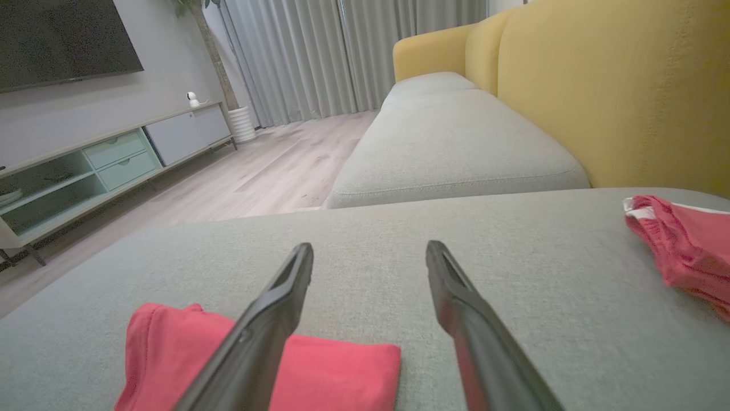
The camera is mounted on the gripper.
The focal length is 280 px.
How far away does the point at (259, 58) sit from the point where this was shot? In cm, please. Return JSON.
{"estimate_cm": 349.8}

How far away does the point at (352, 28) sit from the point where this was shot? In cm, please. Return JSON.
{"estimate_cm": 316.5}

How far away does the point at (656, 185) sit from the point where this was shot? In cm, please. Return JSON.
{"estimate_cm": 44.8}

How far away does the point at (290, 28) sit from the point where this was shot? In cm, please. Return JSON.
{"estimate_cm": 325.7}

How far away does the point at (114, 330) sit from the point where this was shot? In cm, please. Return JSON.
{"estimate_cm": 30.3}

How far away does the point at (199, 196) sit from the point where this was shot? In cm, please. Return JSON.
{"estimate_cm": 189.6}

